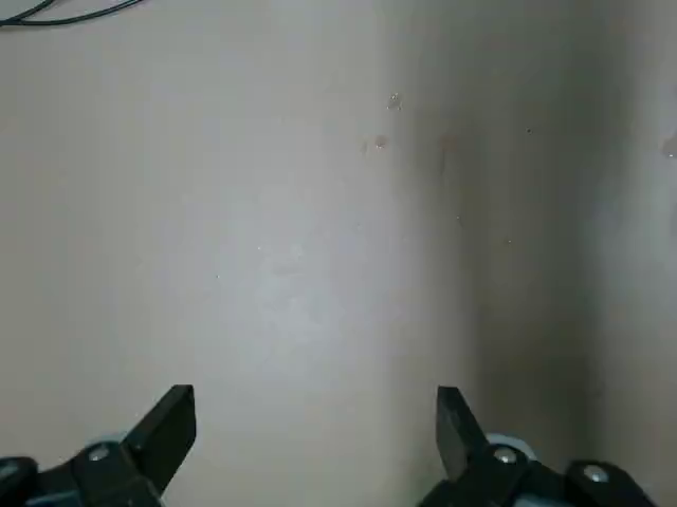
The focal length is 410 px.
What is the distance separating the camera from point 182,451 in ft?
0.422

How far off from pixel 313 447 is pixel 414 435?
0.160 meters

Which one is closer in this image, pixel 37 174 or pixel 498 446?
pixel 498 446

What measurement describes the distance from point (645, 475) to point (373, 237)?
562 mm

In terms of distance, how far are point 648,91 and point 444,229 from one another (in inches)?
11.91

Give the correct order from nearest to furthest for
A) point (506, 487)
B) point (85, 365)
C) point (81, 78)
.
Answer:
1. point (506, 487)
2. point (81, 78)
3. point (85, 365)

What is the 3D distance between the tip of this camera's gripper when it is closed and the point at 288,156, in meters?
0.445

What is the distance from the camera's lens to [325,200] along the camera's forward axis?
1.848 ft

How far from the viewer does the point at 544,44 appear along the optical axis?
507 mm

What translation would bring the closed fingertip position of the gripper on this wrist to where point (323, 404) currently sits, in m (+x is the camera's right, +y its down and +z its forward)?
(-0.018, 0.173, 0.476)

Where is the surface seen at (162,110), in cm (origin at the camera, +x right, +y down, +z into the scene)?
(-24.0, -20.1, 54.9)

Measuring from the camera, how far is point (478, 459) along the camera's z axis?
0.096 metres

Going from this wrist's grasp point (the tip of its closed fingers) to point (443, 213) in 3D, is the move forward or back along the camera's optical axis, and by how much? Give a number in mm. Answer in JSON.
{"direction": "forward", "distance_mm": 402}

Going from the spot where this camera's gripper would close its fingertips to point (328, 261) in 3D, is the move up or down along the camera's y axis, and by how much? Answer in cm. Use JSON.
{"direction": "up", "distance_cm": 4.8}

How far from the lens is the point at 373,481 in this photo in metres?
0.657

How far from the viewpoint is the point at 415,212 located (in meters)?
0.560

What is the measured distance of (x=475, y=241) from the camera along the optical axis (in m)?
0.564

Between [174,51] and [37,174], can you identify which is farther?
[37,174]

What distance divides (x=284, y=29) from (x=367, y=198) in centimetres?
24.1

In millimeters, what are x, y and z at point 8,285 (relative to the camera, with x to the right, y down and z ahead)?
(-502, 40, 617)

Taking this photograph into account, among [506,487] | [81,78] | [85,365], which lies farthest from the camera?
[85,365]

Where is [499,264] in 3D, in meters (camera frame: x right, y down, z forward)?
(0.222, 0.007, 0.570)

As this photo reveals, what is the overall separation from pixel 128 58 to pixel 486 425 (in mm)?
729

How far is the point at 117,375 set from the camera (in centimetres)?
64.1

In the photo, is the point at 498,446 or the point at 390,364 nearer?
the point at 498,446

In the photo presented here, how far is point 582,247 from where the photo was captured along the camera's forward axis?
55.8cm

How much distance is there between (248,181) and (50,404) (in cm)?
49.5
